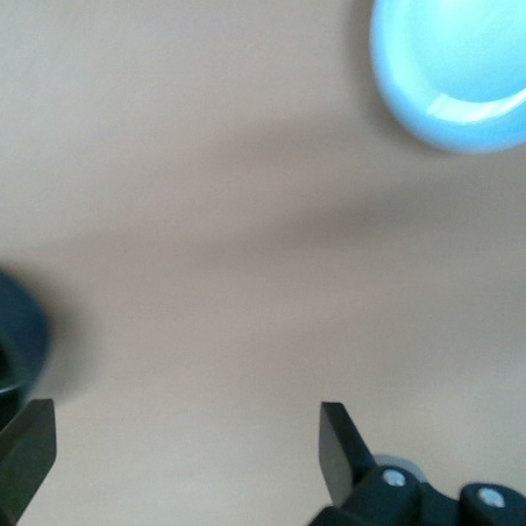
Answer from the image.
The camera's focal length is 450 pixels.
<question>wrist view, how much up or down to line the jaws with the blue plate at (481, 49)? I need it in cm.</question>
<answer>19.6cm up</answer>
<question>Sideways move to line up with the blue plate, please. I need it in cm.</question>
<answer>22.2cm right</answer>
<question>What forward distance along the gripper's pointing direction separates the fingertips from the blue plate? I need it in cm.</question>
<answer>roughly 21.8cm</answer>
